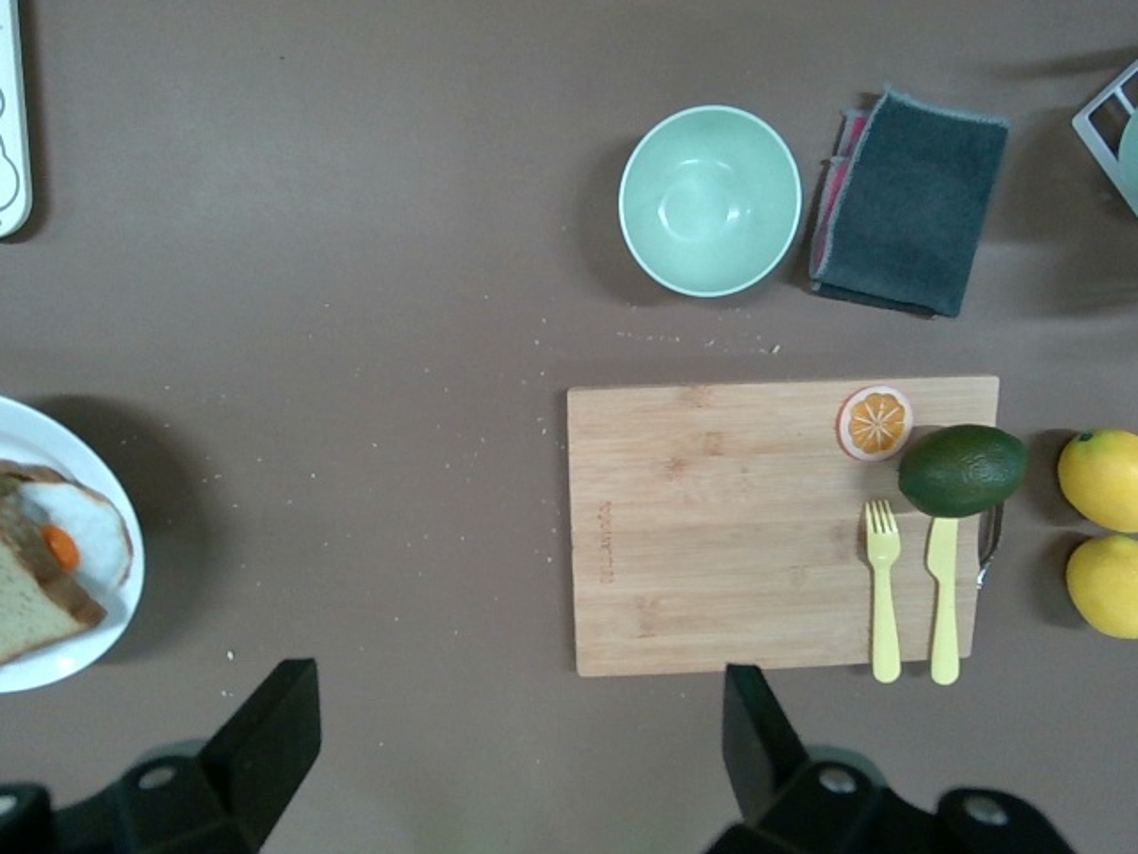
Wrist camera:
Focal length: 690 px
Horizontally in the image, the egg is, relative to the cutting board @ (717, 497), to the left.
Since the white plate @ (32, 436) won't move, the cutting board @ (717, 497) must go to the left in the image to meet it.
